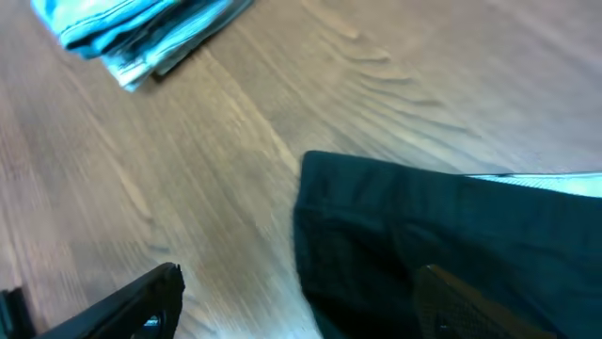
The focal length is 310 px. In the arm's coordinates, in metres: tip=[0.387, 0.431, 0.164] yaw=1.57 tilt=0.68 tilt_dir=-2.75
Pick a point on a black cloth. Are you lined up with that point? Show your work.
Black cloth: pixel (391, 217)
Where the gripper would land if it went straight down: (358, 248)
Error right in the picture ≈ 0.028 m
Error up in the picture ≈ 0.025 m
Picture right, in the arm's axes = (cos(yaw), sin(yaw)) = (cos(1.57), sin(1.57)) = (0.001, 1.000)
Picture up, in the arm's axes = (-sin(yaw), cos(yaw)) = (-1.000, 0.001)
Move = error right * picture right + error up * picture up = 0.028 * (0.001, 1.000) + 0.025 * (-1.000, 0.001) = (-0.025, 0.028) m
Target = tip + move = (0.387, 0.431) + (-0.025, 0.028) = (0.362, 0.459) m
Distance to move = sqrt((-0.025)^2 + 0.028^2) = 0.038 m
Lined up (within 0.02 m)? 0.038 >= 0.02, so no
